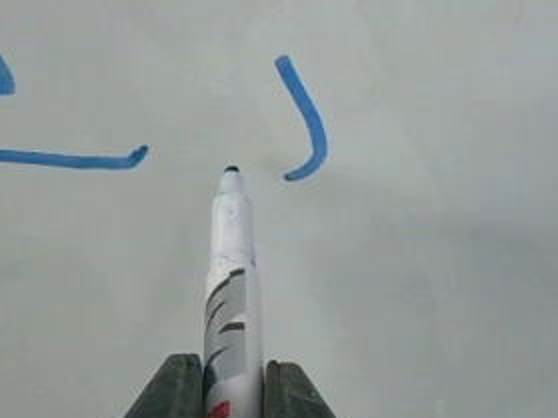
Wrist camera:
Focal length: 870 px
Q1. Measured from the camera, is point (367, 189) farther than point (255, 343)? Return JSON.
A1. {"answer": true}

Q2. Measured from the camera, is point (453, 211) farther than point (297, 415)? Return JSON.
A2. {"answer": true}

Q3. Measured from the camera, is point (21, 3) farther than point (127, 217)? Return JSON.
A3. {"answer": false}

